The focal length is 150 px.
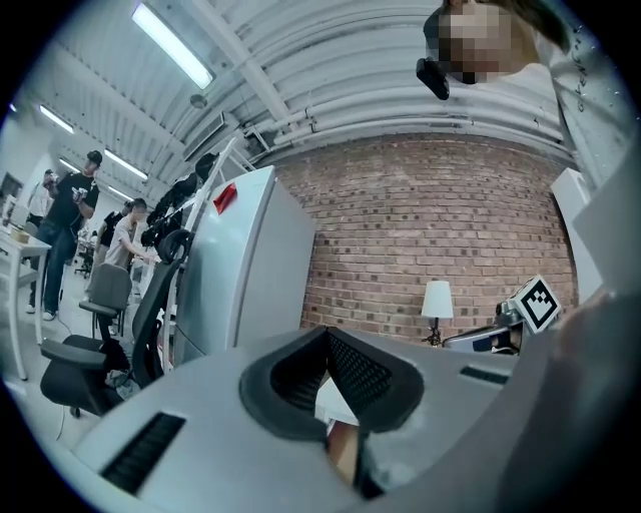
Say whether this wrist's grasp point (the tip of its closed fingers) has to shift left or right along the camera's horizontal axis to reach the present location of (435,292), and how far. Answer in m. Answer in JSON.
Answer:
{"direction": "right", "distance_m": 0.528}

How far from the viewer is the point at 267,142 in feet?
4.781

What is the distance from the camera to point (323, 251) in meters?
1.066

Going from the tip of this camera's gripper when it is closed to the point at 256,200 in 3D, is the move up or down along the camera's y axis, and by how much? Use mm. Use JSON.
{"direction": "up", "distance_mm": 270}

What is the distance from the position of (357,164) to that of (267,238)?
1065 mm

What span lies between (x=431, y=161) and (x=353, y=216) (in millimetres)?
815

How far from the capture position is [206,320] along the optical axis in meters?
0.476

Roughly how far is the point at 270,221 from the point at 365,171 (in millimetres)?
943

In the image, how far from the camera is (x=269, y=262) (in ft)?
2.100

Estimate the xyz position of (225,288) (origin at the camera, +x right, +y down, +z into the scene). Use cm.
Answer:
(-34.6, 12.2, 48.1)

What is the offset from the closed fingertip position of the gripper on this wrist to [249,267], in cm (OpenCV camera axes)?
(-28.2, -0.5, 42.7)

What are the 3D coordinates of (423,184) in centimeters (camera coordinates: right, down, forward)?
(73.2, -50.6, 92.5)

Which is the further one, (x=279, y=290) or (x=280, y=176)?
(x=280, y=176)

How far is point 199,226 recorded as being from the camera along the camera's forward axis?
27.98 inches

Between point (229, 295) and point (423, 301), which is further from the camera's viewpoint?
point (423, 301)

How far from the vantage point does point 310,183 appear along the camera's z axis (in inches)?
51.92

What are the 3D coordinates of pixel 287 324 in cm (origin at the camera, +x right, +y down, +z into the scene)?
(-18.9, 38.3, 77.0)

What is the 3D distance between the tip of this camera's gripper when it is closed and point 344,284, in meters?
0.853

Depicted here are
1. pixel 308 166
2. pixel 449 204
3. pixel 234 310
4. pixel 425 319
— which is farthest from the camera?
pixel 308 166

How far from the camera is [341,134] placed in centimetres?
134.2

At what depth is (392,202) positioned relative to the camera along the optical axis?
3.209 ft

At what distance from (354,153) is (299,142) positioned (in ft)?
2.434

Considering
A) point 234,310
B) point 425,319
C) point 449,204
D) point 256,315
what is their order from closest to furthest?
point 234,310, point 256,315, point 425,319, point 449,204

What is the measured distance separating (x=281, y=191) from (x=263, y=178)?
0.375ft

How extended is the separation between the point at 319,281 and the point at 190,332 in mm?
779

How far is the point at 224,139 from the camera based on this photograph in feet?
4.584

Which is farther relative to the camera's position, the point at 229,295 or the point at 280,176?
the point at 280,176
